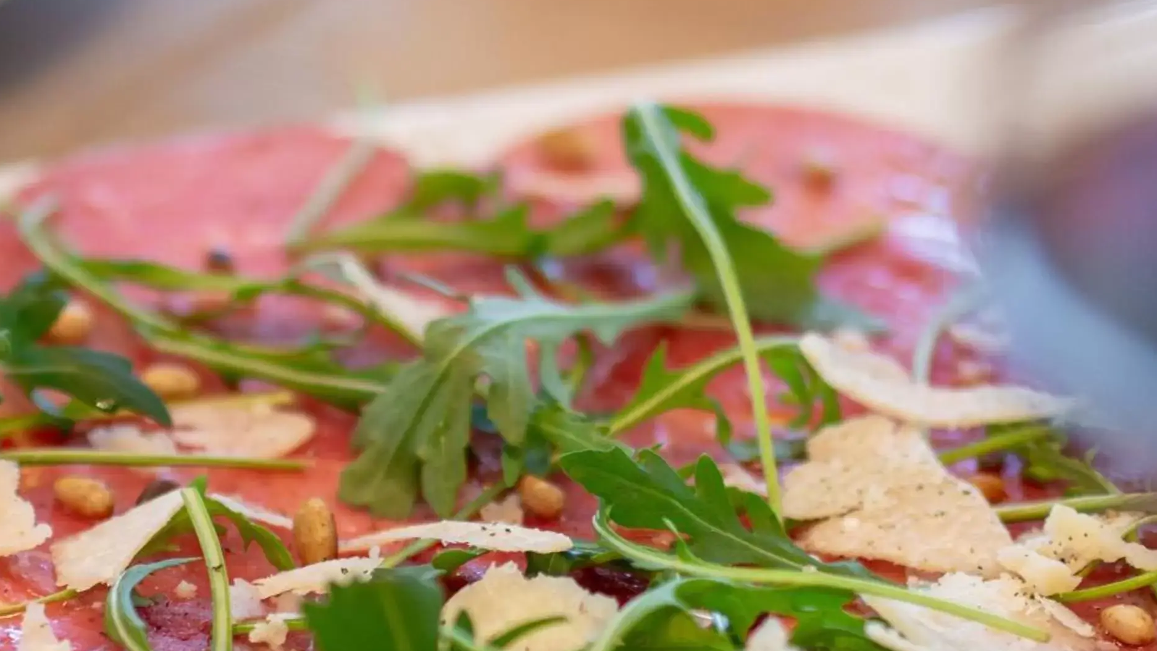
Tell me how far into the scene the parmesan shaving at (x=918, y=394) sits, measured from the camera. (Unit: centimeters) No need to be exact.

~43 centimeters.

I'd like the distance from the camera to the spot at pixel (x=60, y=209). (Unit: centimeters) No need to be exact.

~48 centimeters.

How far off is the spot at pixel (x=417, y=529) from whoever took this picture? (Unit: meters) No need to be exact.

~0.40 meters.

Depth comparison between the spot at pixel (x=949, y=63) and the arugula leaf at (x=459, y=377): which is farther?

The spot at pixel (x=949, y=63).

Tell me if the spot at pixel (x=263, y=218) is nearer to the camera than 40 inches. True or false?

True.

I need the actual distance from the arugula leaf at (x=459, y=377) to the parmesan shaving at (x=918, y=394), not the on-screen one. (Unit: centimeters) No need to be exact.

~6 centimeters.

